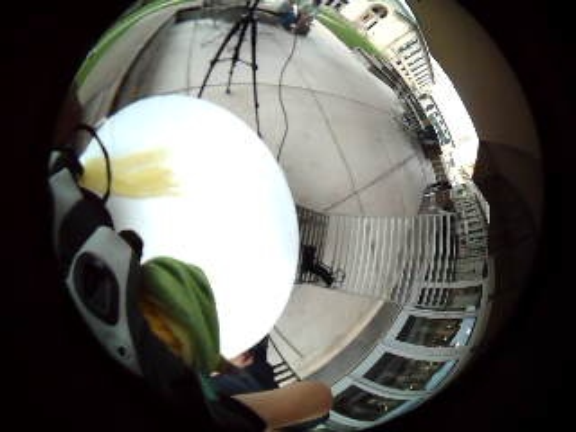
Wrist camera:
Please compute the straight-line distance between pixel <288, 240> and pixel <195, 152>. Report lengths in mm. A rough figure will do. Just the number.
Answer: 317
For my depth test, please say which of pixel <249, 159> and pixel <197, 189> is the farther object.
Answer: pixel <249, 159>
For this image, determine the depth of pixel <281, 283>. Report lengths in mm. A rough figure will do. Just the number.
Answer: 314
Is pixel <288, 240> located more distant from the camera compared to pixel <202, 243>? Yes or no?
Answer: Yes
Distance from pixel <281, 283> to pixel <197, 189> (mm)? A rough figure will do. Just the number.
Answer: 301
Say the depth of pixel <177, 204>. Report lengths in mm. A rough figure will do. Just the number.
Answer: 241
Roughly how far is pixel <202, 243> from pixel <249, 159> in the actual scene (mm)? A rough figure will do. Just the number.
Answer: 229
